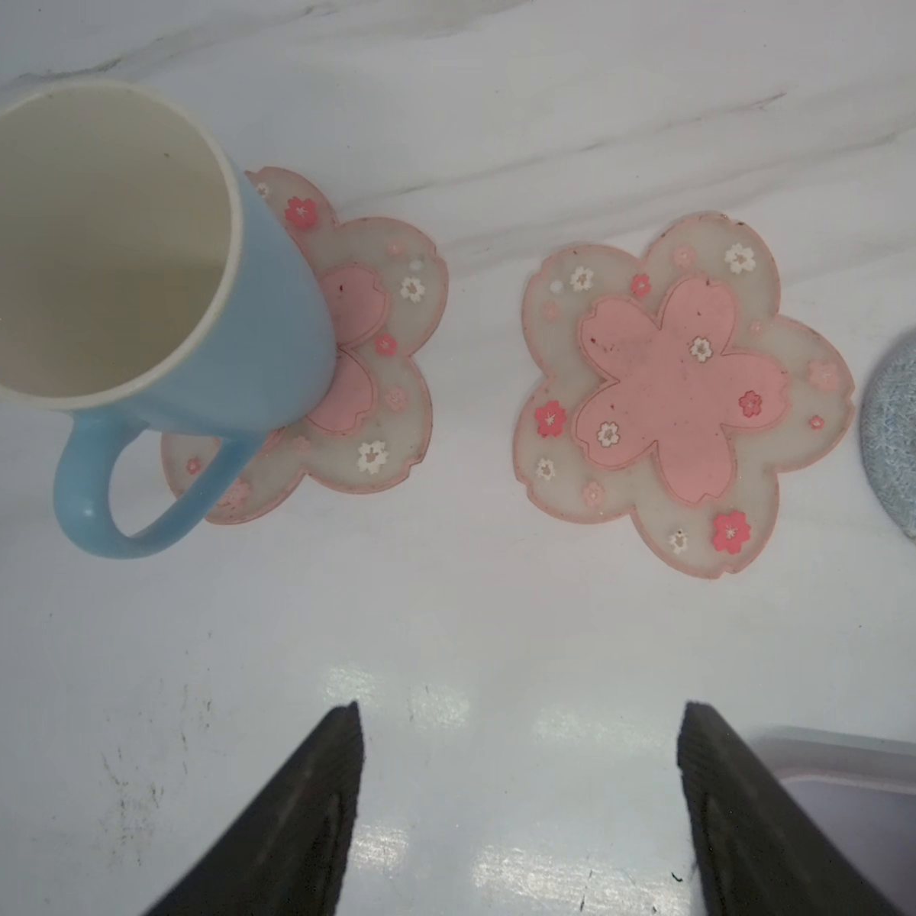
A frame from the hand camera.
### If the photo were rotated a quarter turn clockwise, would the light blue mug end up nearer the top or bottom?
top

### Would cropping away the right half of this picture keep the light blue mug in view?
yes

